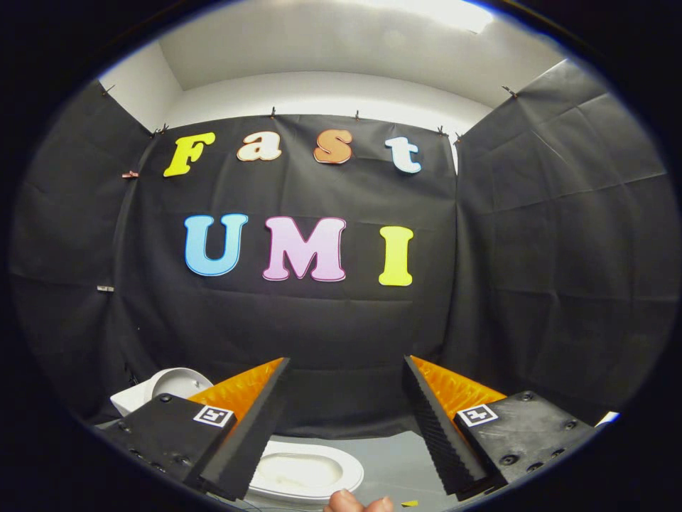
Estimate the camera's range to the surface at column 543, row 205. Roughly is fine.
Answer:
23 in.
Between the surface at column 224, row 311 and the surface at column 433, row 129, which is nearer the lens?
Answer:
The surface at column 224, row 311.
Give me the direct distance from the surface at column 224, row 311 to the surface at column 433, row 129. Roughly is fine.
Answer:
65 in.
